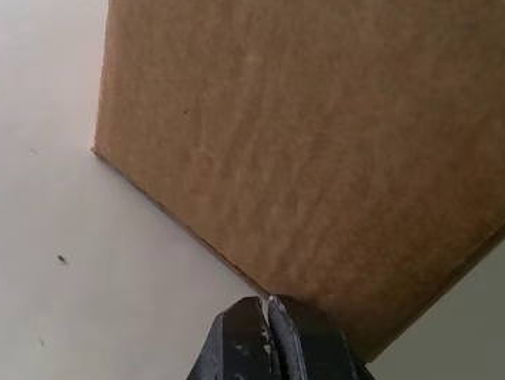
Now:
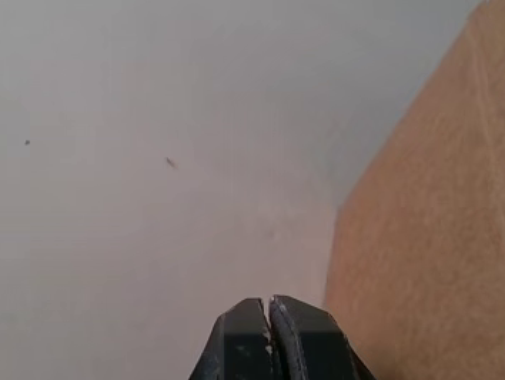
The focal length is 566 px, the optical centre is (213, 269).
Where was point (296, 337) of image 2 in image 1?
on the gripper
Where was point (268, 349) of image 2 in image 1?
on the gripper
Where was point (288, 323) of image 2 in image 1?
on the gripper
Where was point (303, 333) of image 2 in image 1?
on the gripper
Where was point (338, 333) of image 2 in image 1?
on the gripper
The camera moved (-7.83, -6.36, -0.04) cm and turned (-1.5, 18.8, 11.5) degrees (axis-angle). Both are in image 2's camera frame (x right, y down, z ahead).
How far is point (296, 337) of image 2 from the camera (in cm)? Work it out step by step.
In image 1: it moves with the camera, so can't triangulate
Depth ~ 7.8 cm
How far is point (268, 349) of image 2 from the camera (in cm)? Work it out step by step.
In image 1: it moves with the camera, so can't triangulate
Depth ~ 7.5 cm
